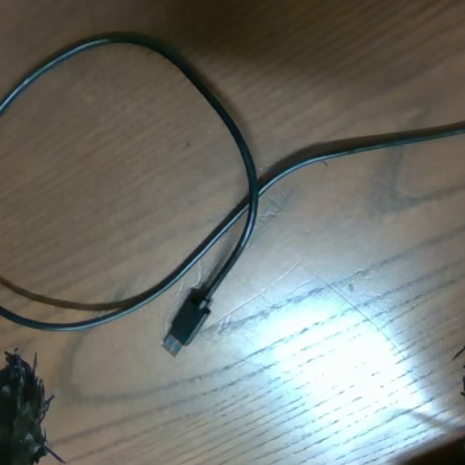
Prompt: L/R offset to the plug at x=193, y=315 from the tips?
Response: left: 2.9 cm

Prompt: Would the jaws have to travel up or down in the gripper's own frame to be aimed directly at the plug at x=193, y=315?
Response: down

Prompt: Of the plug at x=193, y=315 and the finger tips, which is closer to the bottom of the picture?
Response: the finger tips

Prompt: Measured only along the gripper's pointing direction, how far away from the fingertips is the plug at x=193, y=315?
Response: 14.0 cm

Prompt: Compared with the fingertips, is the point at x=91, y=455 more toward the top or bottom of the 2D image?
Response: bottom

